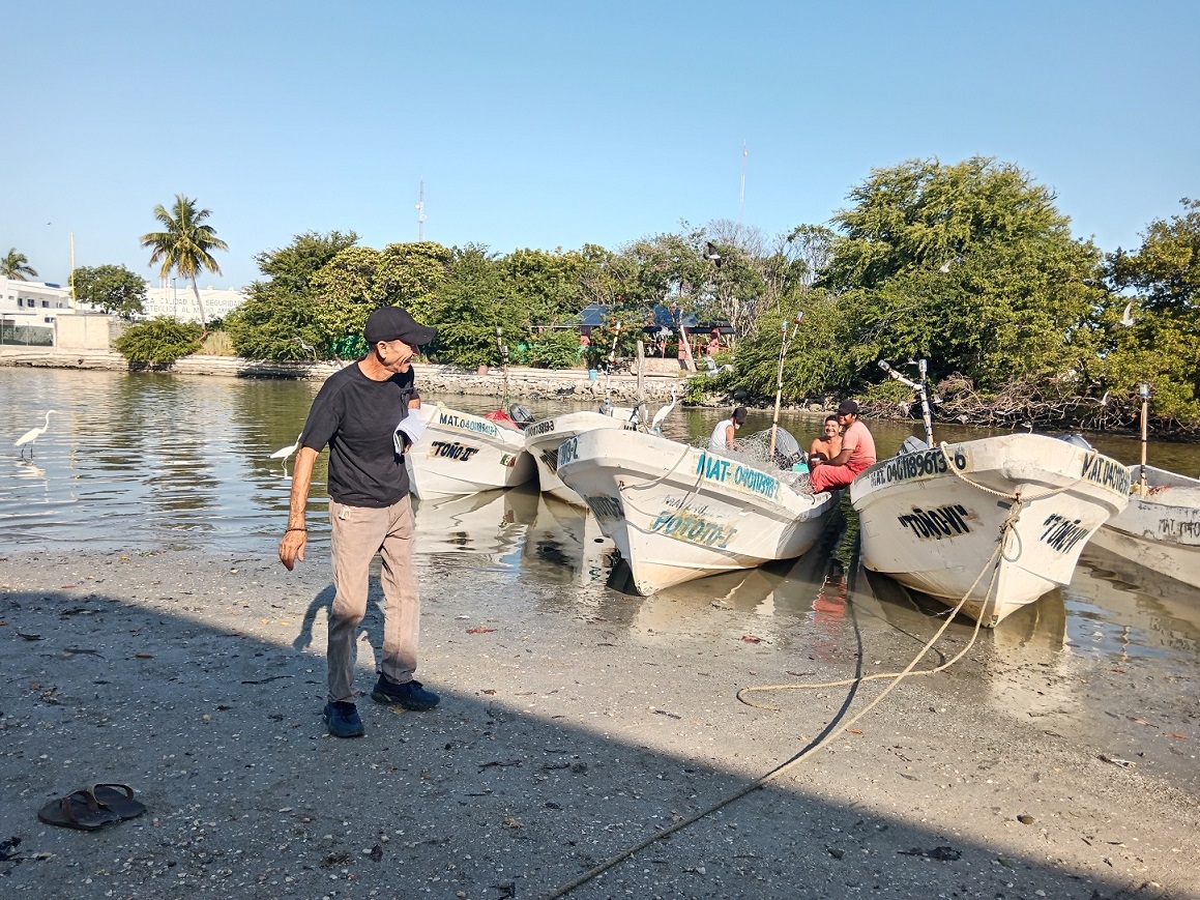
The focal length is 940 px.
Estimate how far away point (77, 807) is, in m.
2.928
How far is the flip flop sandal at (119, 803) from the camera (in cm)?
305.6
